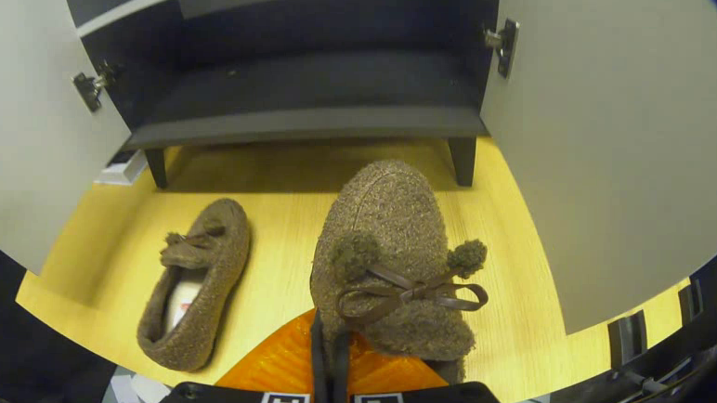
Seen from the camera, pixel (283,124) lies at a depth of 29.9 cm.
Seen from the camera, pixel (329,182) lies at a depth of 40.2 cm.
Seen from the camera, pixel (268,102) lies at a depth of 33.1 cm.
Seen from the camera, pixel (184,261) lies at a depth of 24.8 cm.
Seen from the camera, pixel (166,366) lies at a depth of 18.4 cm.
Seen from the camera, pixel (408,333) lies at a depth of 10.5 cm.
